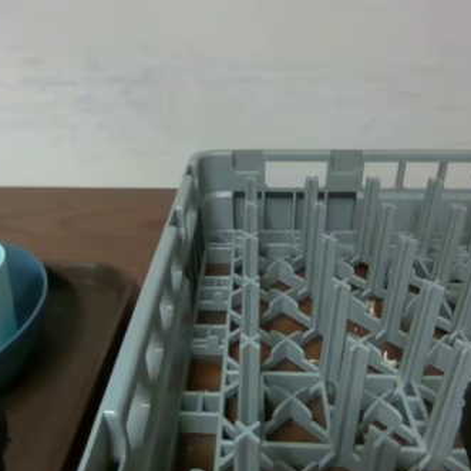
> What is the forward (approach-axis) distance from the jaw tips to the brown tray near [51, 399] in cm? Just the number.
17.4
> Should the TCP slide left or right to align with the brown tray near [51, 399]?
left
